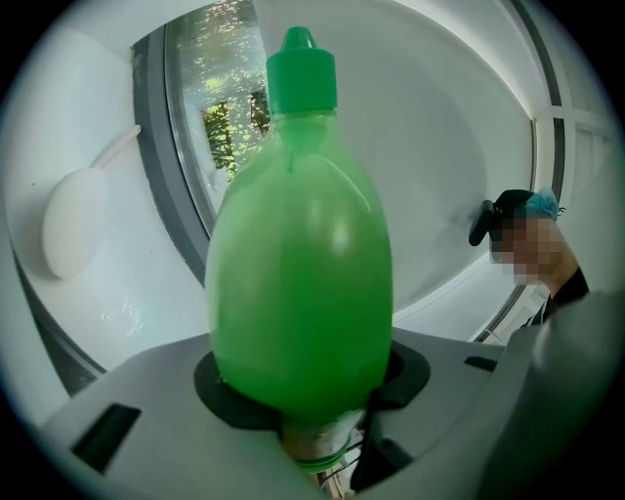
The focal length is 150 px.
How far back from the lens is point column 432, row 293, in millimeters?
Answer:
398 millimetres
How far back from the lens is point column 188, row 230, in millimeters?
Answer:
318 millimetres
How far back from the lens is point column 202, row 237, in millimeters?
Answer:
372 millimetres
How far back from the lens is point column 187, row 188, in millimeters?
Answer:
324 millimetres
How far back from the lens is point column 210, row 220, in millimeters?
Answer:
421 millimetres
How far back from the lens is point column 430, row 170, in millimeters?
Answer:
236 millimetres
